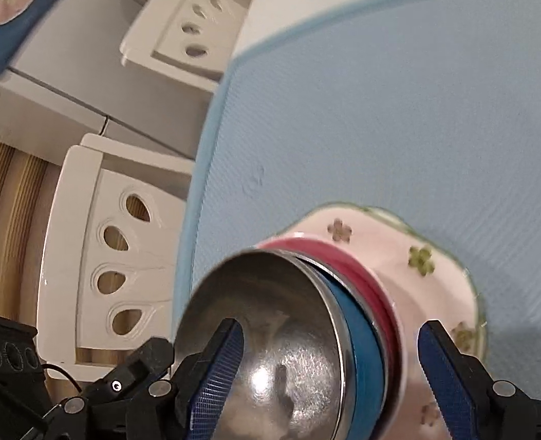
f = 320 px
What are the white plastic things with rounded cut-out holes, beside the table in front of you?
They are white plastic chairs.
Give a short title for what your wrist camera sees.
Nested bowls on a table
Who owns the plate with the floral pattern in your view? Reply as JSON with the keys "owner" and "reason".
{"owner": null, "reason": "The photo doesn't show who owns the plate."}
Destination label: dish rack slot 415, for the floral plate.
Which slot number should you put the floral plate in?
The floral plate should go in slot 415.
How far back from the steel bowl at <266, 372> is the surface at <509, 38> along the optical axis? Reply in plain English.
That's about 6 centimeters.
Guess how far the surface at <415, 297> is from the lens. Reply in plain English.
Roughly 16 centimeters.
